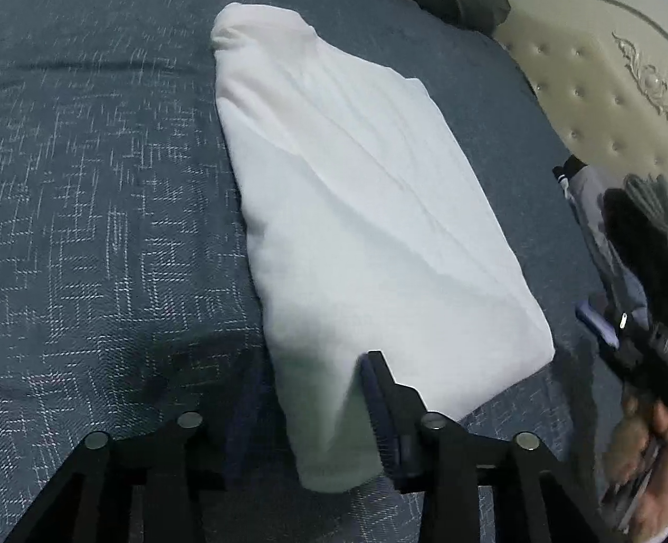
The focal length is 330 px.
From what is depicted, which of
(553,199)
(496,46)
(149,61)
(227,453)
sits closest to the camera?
(227,453)

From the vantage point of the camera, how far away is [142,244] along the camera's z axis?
0.125 m

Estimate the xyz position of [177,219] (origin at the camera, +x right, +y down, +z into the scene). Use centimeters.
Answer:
(-7.3, -2.4, 13.8)

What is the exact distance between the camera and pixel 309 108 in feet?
0.617

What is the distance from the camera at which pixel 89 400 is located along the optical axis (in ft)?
0.303

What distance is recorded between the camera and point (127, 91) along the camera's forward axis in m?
0.145

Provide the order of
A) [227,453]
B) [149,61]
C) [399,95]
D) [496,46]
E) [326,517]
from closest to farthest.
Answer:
[227,453], [326,517], [149,61], [399,95], [496,46]

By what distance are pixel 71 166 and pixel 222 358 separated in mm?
121

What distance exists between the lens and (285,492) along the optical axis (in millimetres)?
122

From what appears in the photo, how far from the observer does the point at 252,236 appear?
0.487 feet

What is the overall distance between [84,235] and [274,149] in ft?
0.350

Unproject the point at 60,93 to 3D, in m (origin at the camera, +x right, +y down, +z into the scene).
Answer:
(-0.160, -0.106, 0.118)

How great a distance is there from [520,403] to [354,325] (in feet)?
0.561

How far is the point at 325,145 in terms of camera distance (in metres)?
0.183

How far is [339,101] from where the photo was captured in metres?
0.221

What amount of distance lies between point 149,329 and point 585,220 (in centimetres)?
67.0

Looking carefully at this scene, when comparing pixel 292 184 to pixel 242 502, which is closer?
pixel 242 502

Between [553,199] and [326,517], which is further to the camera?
[553,199]

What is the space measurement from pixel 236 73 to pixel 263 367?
0.177 metres

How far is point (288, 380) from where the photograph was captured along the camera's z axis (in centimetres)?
13.2

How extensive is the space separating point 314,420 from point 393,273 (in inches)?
3.18

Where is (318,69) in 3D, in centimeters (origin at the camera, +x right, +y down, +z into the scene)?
(-1.0, -16.5, 22.9)
